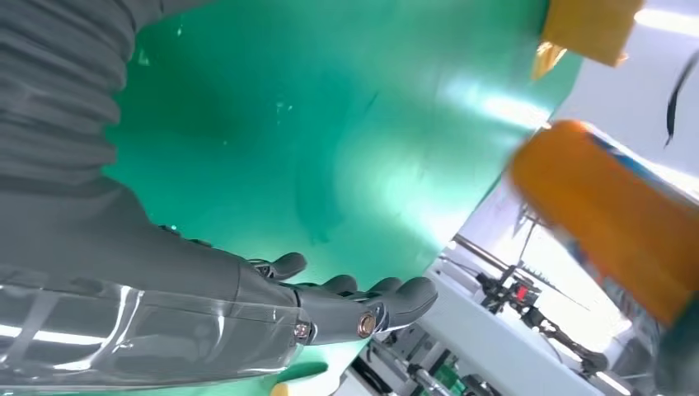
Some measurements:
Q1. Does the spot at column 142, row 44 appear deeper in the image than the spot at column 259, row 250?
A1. No

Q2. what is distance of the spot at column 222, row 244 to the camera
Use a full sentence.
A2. The camera sees the spot at column 222, row 244 at a depth of 34.3 cm.

